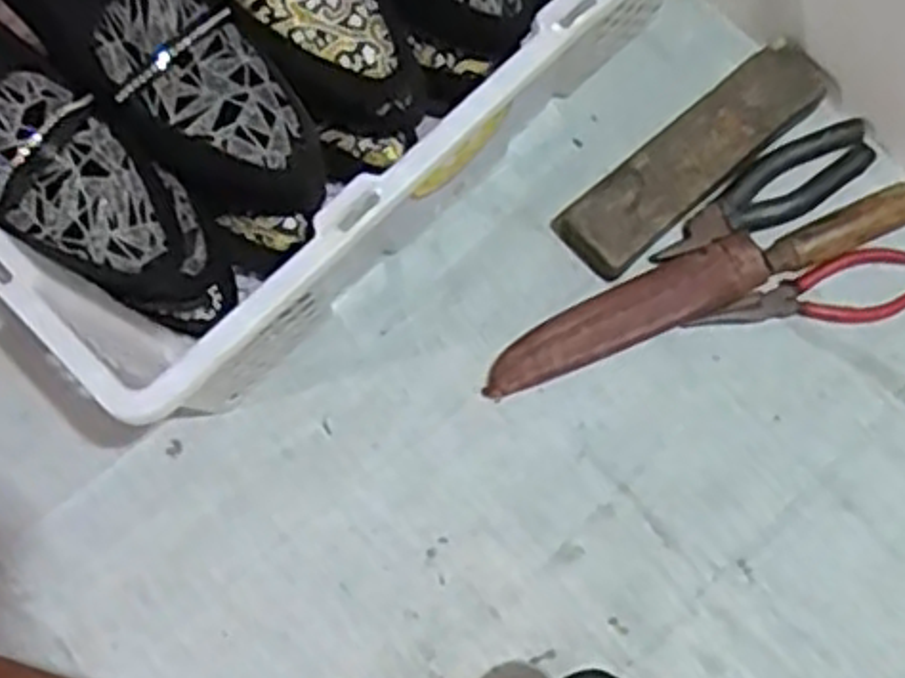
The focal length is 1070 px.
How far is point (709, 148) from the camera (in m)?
0.690
